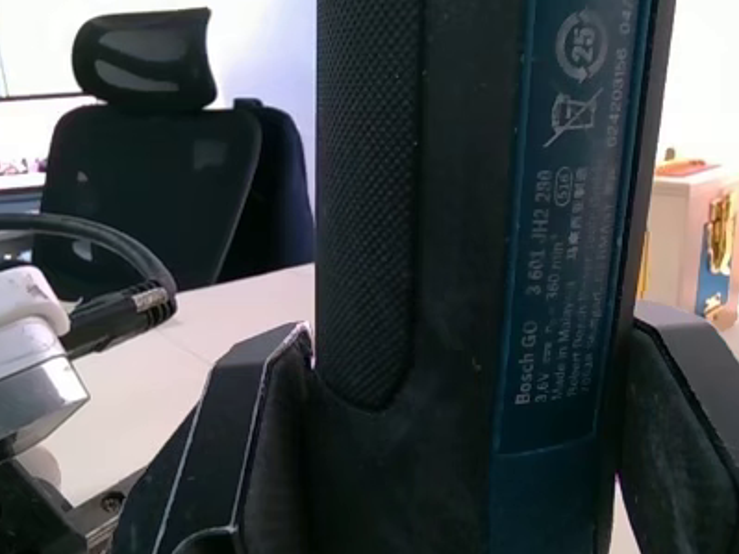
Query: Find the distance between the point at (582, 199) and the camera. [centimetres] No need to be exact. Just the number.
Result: 7
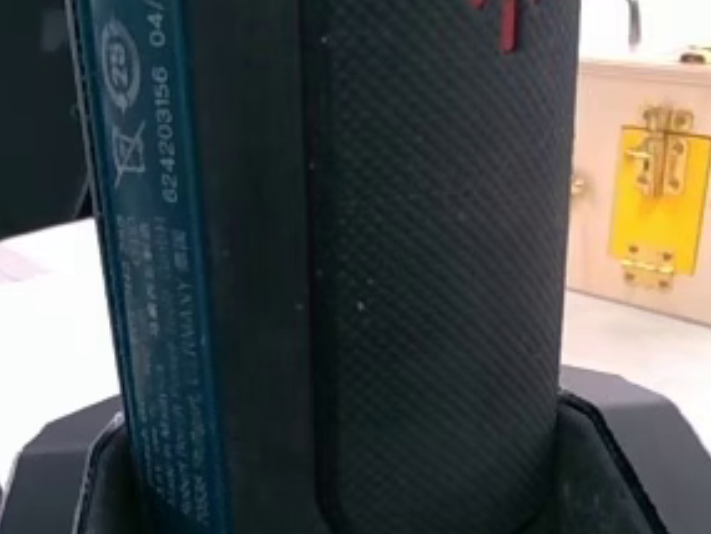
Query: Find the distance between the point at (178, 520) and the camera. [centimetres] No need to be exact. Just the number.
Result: 7
